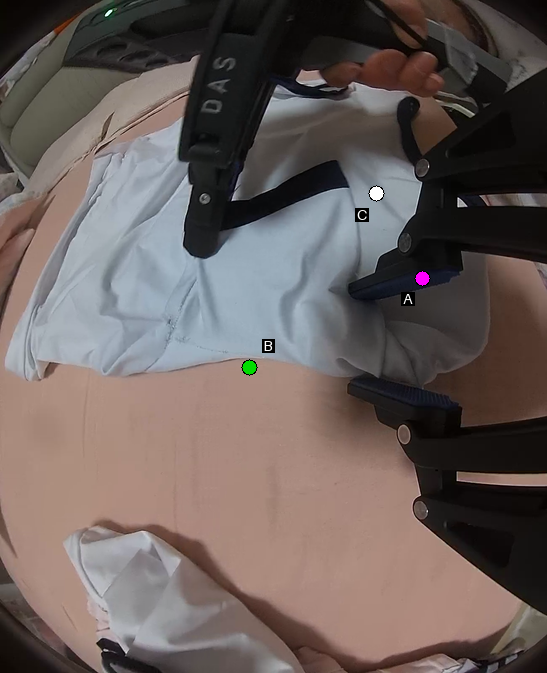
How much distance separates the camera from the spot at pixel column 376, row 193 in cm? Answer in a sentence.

Seen from the camera, the spot at pixel column 376, row 193 lies at a depth of 12.5 cm.

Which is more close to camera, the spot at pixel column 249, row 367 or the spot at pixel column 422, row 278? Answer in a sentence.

Of the spot at pixel column 249, row 367 and the spot at pixel column 422, row 278, nearest the camera position is the spot at pixel column 422, row 278.

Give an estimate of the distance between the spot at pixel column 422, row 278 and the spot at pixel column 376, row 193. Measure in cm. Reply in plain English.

Straight-line distance, the spot at pixel column 422, row 278 to the spot at pixel column 376, row 193: 8.2 cm.

